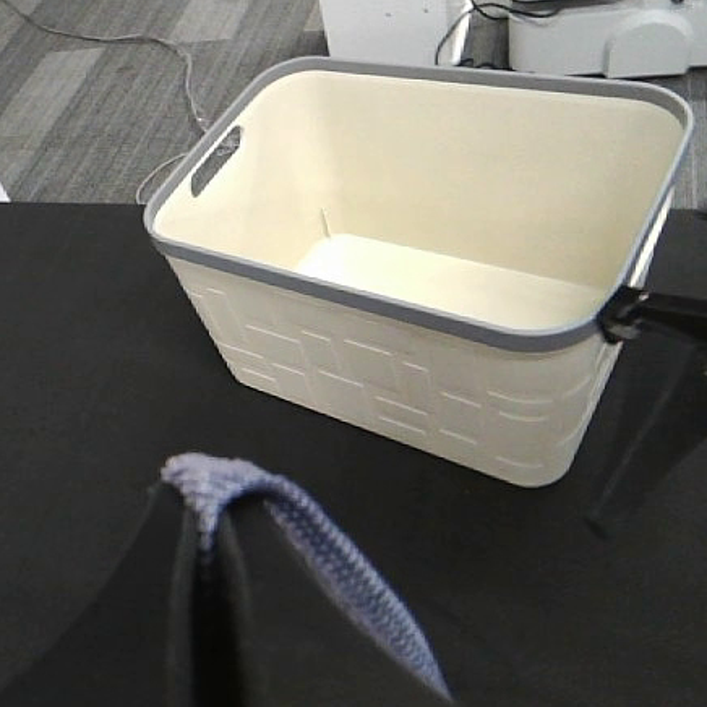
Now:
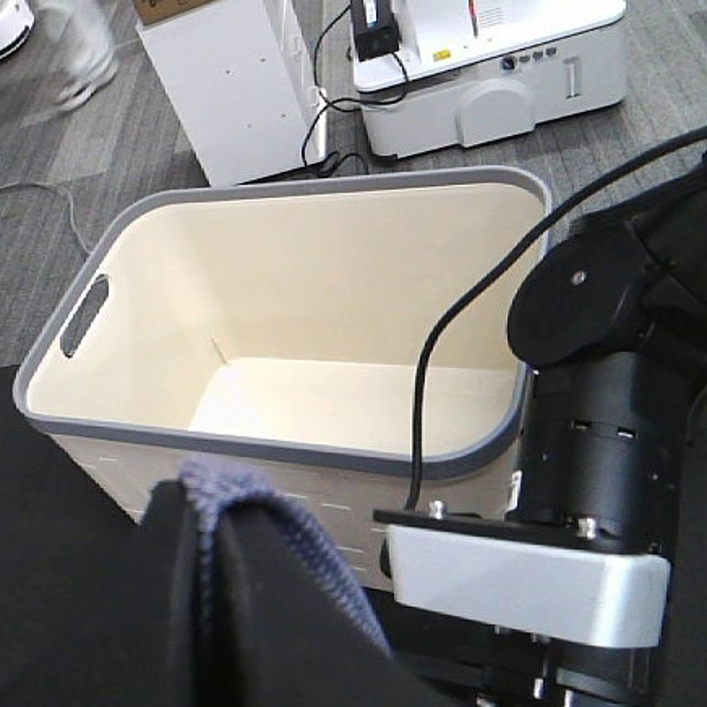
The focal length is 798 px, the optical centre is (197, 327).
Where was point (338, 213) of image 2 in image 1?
[477, 106]
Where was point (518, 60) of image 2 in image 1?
out of view
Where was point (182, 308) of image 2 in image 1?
[301, 175]
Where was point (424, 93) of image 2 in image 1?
[579, 12]
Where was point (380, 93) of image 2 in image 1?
[533, 4]
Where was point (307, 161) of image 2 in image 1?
[439, 63]
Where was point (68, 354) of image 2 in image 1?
[195, 193]
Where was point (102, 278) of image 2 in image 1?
[237, 129]
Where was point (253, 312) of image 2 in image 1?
[368, 191]
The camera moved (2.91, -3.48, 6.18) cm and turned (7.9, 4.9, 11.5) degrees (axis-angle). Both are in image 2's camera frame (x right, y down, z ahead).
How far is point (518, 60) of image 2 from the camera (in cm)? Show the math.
In image 1: out of view, so can't triangulate
Estimated depth ~ 199.8 cm
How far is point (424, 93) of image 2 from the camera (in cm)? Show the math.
In image 1: (579, 12)
Lens distortion: small
With the camera's turn undone = (579, 12) rotated by (-7.9, -4.9, -11.5) degrees = (429, 84)
Shift in y = 84 - 93 = -9 px, too small to triangulate
Estimated depth ~ 209.7 cm
